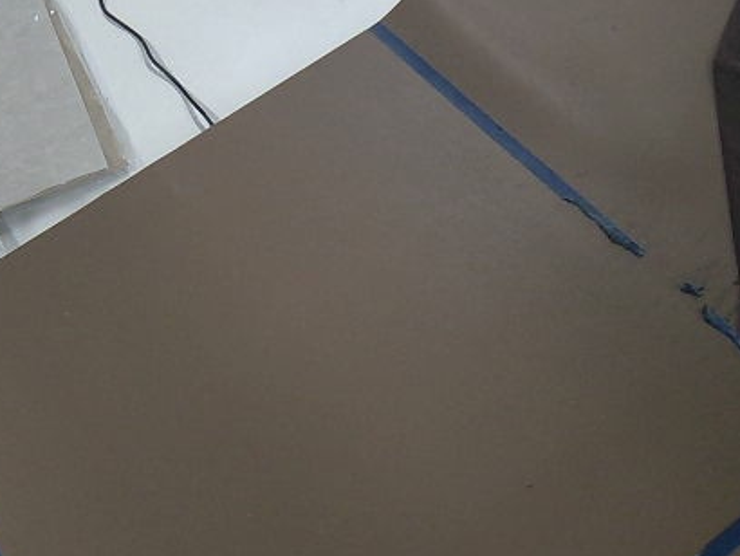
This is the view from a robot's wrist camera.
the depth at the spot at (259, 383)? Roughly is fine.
490 mm.
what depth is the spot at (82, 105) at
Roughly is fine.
734 mm.
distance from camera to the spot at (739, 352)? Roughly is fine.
485 mm.
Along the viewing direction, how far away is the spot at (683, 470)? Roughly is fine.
453 mm.
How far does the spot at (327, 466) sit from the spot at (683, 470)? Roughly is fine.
187 mm.
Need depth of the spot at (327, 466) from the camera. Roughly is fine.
463 mm.
